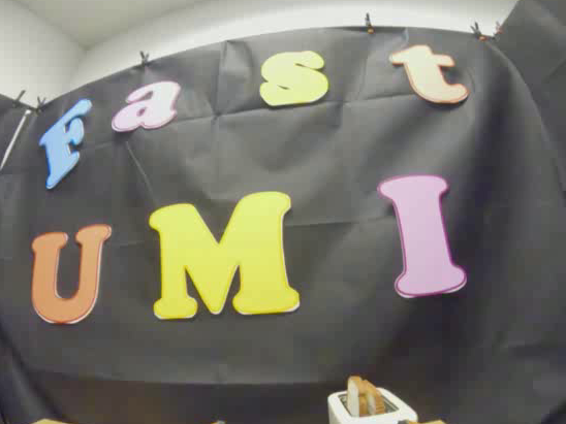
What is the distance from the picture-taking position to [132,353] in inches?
27.00

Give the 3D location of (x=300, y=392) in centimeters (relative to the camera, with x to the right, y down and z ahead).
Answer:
(3.0, 42.9, 60.0)

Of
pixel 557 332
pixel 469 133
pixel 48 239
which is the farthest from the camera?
pixel 48 239

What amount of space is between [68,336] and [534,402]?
1.245m

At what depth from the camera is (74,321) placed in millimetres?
740

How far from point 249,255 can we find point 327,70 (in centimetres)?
69.8

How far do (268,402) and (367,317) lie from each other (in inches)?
12.16

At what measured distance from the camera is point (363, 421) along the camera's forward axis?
400 millimetres

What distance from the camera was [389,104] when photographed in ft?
2.802

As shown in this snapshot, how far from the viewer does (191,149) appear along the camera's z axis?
0.912 metres

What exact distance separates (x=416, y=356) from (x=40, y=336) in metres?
1.046

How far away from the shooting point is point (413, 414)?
394 mm

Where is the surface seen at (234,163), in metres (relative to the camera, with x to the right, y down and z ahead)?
(-0.127, -0.149, 0.868)

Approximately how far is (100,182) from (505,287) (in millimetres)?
1147

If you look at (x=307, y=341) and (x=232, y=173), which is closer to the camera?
(x=307, y=341)

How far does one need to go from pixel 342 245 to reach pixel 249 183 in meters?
0.296

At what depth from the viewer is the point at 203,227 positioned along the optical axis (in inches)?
31.40

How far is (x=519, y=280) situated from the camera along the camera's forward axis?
0.587 m

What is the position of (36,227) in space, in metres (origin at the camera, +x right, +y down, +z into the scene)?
(-0.847, -0.002, 0.905)

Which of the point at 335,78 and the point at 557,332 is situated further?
the point at 335,78

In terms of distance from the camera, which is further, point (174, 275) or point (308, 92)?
point (308, 92)

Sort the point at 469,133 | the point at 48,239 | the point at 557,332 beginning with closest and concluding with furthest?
1. the point at 557,332
2. the point at 469,133
3. the point at 48,239

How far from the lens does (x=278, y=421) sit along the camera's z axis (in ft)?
1.935
